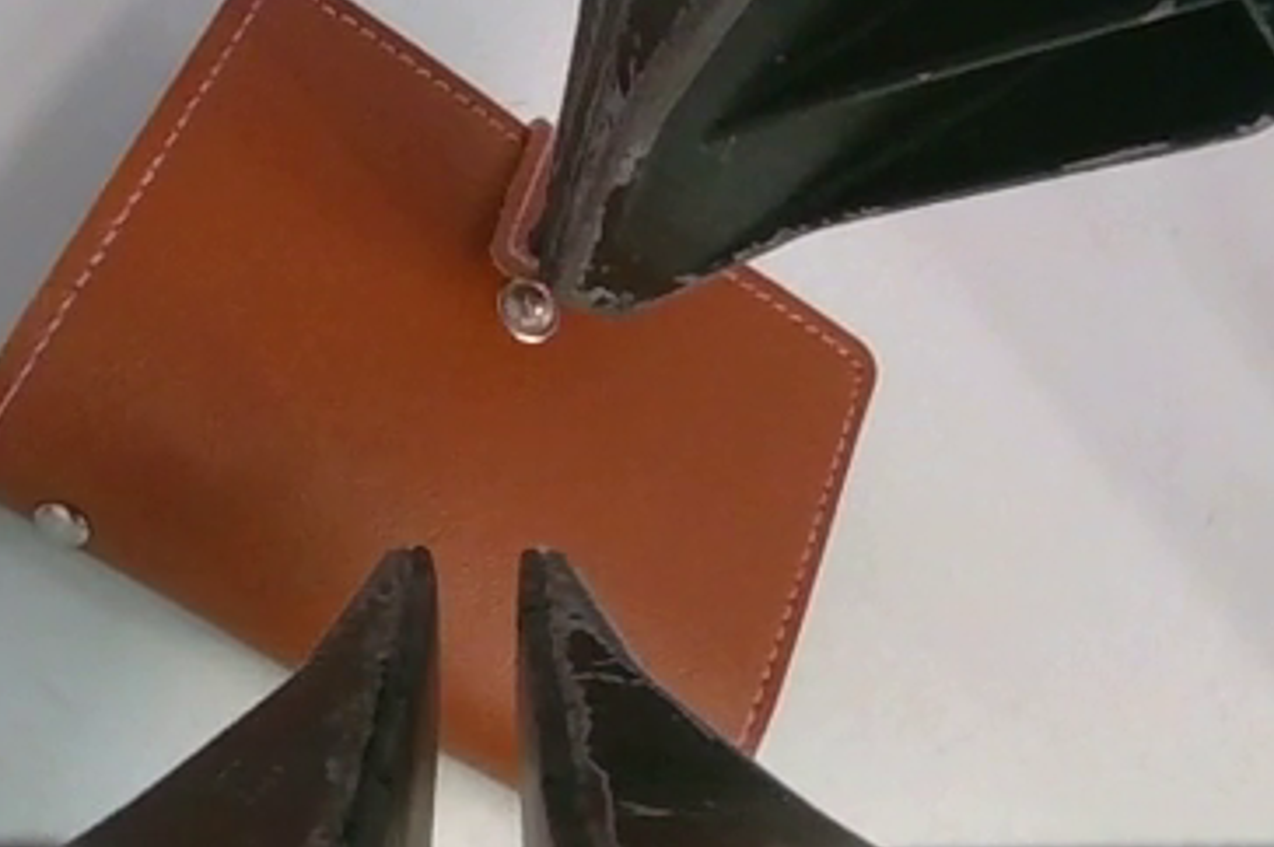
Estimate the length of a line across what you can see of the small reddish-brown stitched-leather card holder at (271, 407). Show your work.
Actual span ≈ 10.5 cm
Opposite edges: (96, 204), (794, 639)
Span in the image = √((794 - 96)² + (639 - 204)²) = 822 px
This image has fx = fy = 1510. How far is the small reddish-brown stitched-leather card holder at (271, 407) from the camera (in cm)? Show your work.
Distance from the camera = focal length · actual span / span in the image = 1510 · 10.5 / 822 = 19.3 cm
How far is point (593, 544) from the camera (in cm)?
19.3
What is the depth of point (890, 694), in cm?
23.1
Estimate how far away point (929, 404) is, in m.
0.25
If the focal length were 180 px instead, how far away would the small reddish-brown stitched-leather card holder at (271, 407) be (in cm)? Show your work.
Distance from the camera = focal length · actual span / span in the image = 180 · 10.5 / 822 = 2.3 cm
